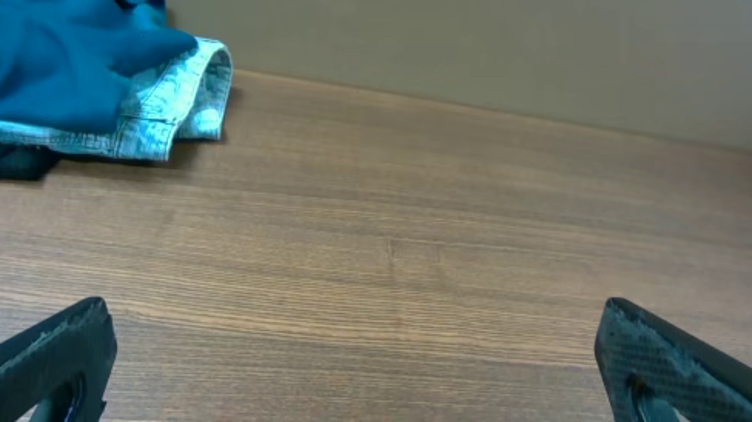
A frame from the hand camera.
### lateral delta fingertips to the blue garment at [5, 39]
27.7 cm left

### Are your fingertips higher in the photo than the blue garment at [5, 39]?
no

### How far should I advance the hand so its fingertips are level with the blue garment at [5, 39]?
31.1 cm

